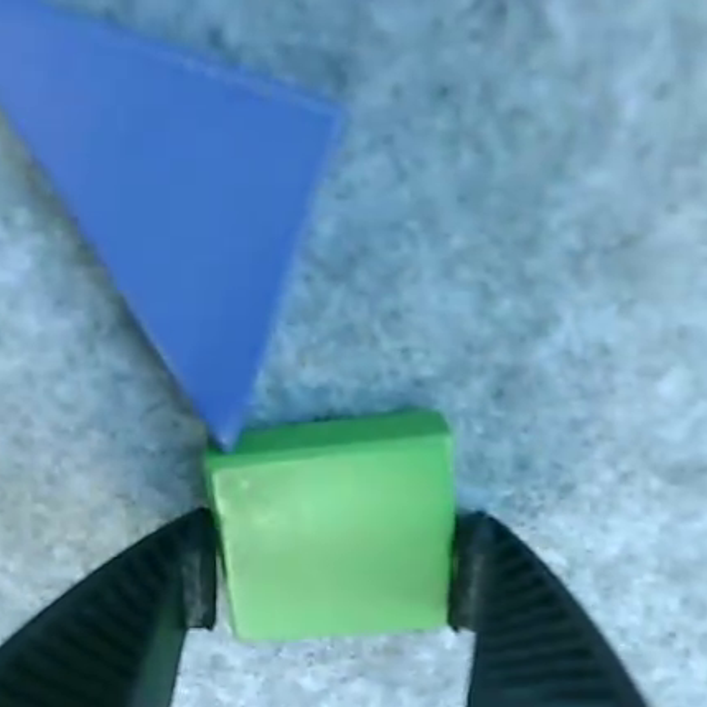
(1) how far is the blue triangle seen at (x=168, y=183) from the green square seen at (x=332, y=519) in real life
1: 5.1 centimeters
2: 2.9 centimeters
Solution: 1: 5.1 centimeters
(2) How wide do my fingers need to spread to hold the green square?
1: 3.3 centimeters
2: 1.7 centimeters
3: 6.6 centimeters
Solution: 1: 3.3 centimeters
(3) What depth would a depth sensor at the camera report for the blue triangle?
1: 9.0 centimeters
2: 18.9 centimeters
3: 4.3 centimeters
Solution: 1: 9.0 centimeters
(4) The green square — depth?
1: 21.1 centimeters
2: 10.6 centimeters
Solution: 2: 10.6 centimeters
